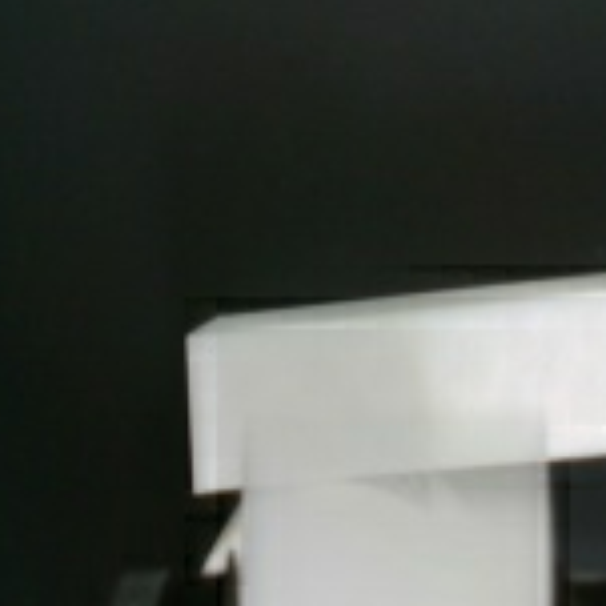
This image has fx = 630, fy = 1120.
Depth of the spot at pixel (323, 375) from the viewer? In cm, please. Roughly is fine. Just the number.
14
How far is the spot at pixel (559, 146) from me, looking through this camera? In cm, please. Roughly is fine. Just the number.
16
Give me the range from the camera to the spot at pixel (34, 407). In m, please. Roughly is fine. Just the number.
0.18
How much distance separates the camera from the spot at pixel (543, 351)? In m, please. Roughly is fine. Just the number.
0.13
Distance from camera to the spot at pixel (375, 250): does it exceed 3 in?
Yes.
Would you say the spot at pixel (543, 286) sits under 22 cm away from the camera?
Yes.
